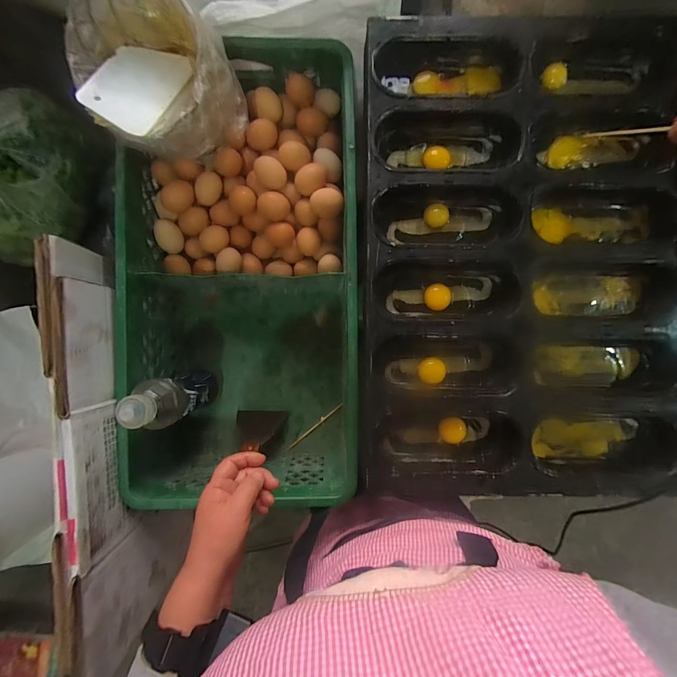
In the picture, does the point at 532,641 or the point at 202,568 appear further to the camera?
the point at 202,568

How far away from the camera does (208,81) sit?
389 mm

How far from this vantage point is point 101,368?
17.30 inches

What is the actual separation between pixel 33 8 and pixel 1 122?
2.073 feet

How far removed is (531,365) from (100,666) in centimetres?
65.3

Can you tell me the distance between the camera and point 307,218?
52.5 centimetres

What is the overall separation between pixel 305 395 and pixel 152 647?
39.1 cm

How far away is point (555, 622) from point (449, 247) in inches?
14.09

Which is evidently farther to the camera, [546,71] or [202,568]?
[546,71]

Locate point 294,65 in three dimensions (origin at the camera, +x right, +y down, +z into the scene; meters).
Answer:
(-0.066, -0.406, 0.491)

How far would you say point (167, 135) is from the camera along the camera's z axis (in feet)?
1.302

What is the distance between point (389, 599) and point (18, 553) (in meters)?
1.465

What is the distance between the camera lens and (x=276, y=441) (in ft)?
1.989

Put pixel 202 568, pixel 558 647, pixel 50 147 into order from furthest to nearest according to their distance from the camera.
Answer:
pixel 50 147 → pixel 202 568 → pixel 558 647

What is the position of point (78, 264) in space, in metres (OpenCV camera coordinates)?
(-0.338, -0.097, 0.430)

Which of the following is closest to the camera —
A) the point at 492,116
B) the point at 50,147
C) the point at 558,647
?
the point at 558,647

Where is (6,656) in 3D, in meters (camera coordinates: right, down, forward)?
(-1.016, 0.975, 1.012)

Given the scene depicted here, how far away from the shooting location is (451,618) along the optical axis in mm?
190

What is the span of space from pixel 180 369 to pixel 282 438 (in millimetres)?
227

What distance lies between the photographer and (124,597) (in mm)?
446

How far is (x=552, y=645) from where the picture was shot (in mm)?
170

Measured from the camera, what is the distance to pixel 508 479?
40.6 centimetres

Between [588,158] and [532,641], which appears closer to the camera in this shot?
[532,641]
